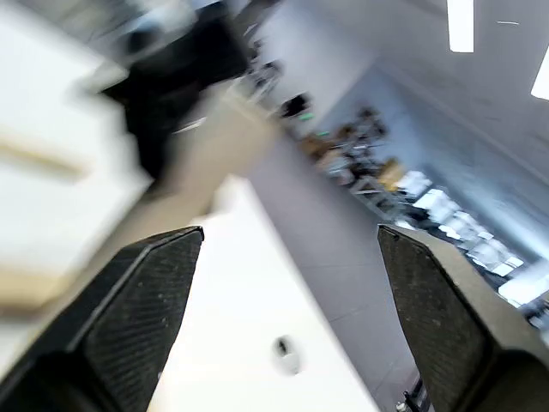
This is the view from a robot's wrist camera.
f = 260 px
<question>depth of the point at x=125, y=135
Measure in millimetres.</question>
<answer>151 millimetres</answer>
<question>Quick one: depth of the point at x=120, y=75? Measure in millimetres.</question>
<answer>147 millimetres</answer>
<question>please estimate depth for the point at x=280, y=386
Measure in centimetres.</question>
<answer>31.6 centimetres</answer>
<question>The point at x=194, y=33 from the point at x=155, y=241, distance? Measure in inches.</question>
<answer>5.5 inches</answer>
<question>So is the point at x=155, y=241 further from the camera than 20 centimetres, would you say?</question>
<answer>no</answer>
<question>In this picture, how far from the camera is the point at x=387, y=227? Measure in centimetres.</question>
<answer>9.4 centimetres</answer>
